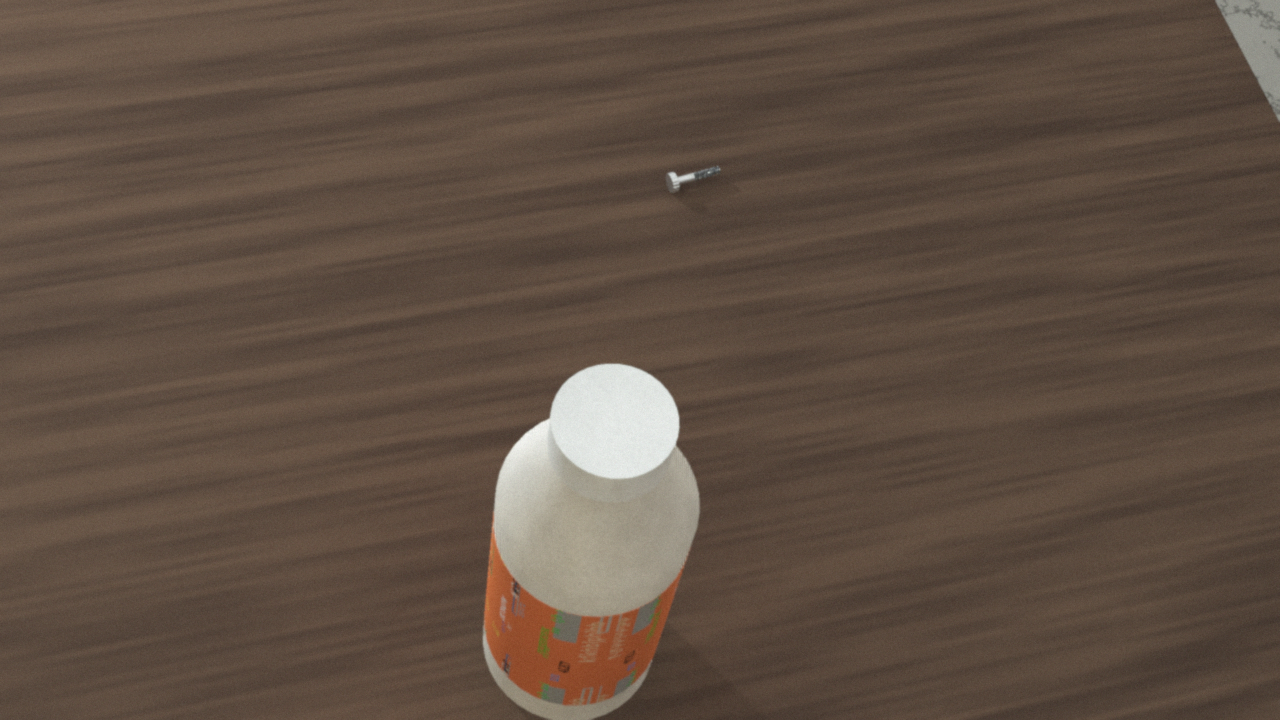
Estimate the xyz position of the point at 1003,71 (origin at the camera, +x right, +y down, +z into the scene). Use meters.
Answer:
(0.138, -0.109, 0.655)

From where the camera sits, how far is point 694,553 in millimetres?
542

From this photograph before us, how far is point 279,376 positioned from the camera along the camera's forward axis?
0.557 meters

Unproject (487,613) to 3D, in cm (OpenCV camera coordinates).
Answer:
(-4.3, 7.2, 49.2)

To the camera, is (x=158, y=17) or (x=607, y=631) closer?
(x=607, y=631)

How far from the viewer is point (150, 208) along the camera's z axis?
1.912ft

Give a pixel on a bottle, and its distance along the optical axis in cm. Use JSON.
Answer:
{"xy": [588, 545], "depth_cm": 41.6}

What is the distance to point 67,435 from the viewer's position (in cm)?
53.8

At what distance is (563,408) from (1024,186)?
0.287m

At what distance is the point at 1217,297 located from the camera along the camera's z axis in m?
0.614

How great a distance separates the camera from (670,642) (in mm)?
527

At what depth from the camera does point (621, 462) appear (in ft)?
1.297

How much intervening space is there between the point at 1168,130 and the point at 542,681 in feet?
1.083

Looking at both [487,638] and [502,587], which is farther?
[487,638]

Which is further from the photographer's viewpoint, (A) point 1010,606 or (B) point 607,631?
(A) point 1010,606

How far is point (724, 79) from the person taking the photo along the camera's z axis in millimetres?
638

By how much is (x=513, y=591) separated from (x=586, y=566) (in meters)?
0.035

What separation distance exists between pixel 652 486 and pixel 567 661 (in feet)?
0.273
